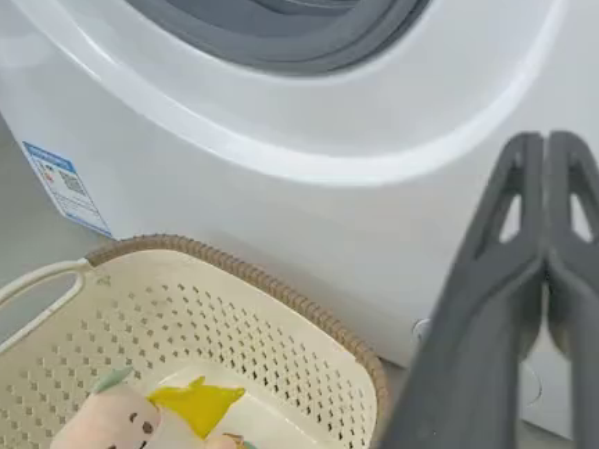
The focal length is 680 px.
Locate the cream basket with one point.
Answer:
(21,329)

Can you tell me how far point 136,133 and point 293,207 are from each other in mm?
153

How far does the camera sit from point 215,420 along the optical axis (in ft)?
1.860

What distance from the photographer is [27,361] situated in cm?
61.7

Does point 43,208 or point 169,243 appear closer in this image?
point 169,243

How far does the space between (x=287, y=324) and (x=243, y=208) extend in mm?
99

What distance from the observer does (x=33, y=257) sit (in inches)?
34.77

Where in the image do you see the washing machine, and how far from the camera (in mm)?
(312, 106), 486 mm

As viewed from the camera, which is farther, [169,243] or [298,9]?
[169,243]

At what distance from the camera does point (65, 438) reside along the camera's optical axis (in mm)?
519

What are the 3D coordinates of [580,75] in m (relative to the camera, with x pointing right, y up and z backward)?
(0.137, 0.076, -0.320)

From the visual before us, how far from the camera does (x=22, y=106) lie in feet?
2.304

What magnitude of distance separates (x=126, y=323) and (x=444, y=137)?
1.143ft

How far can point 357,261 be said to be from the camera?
0.543 m

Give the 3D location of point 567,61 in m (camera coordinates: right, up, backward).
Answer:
(0.130, 0.083, -0.319)

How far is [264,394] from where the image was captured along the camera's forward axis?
2.150 ft

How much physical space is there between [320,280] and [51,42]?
0.279m

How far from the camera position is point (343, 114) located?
1.553 ft
